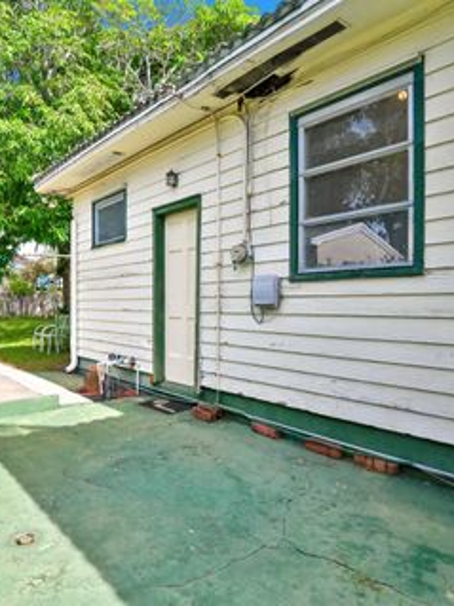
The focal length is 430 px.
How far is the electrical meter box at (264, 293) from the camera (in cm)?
353.5
